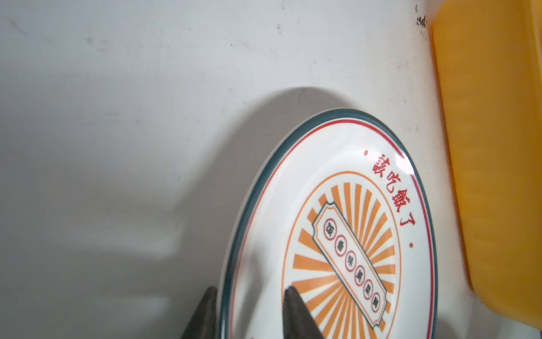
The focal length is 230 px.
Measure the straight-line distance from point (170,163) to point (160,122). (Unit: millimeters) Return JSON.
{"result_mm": 15}
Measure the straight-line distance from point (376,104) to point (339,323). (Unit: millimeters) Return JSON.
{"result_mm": 145}
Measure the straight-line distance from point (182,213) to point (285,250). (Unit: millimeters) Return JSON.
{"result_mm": 52}
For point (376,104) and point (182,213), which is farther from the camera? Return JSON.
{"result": "point (376,104)"}
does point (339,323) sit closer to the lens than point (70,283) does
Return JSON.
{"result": false}
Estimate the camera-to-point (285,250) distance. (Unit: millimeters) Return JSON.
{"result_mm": 114}
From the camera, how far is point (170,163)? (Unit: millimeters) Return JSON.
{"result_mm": 88}
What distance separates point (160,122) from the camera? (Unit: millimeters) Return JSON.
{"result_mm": 86}
